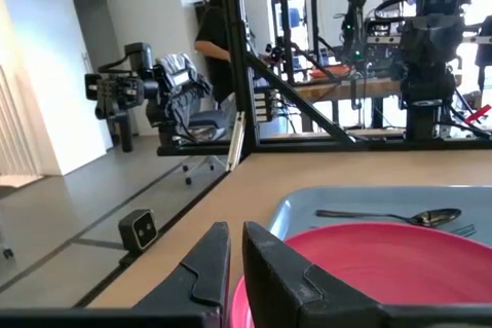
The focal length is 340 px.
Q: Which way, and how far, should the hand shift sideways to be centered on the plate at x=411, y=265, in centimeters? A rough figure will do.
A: 20 right
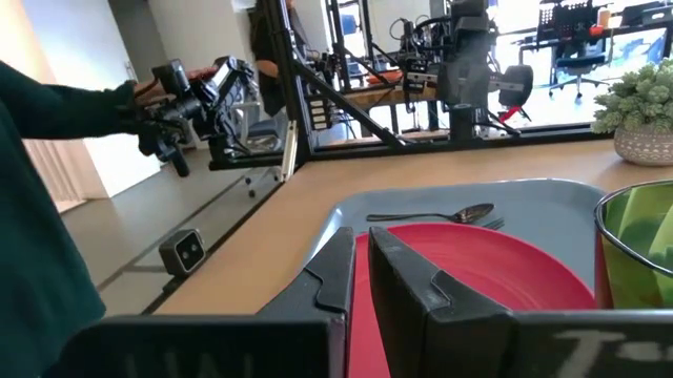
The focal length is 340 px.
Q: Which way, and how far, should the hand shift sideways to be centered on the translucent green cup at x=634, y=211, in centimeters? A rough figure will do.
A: 12 right
